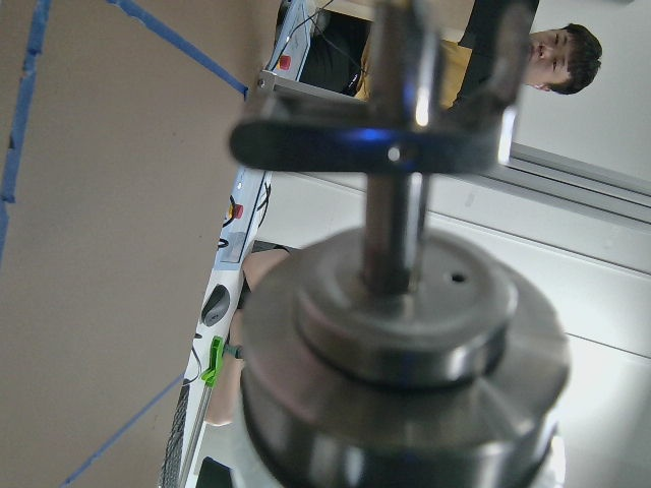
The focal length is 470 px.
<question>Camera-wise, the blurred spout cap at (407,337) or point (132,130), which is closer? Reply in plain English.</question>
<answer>When the blurred spout cap at (407,337) and point (132,130) are compared by distance to the camera, the closer is the blurred spout cap at (407,337).</answer>
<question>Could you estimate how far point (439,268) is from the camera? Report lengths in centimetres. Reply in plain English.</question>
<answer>Point (439,268) is at a depth of 13.4 centimetres.</answer>
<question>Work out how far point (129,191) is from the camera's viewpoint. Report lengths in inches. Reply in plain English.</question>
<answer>The camera sees point (129,191) at a depth of 15.0 inches.</answer>
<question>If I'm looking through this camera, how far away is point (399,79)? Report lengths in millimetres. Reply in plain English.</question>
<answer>Point (399,79) sits 107 millimetres from the camera.</answer>
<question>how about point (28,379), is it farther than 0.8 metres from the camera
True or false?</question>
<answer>false</answer>
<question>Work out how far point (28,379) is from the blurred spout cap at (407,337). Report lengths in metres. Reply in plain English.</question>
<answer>The distance from point (28,379) to the blurred spout cap at (407,337) is 0.315 metres.</answer>
